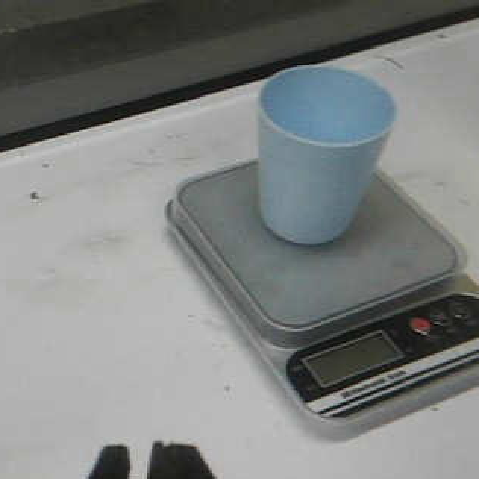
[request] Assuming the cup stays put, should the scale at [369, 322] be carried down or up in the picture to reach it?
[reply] up
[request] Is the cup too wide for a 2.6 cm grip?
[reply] yes
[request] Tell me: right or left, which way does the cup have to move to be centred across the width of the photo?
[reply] left
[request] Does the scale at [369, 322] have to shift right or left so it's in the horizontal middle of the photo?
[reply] left
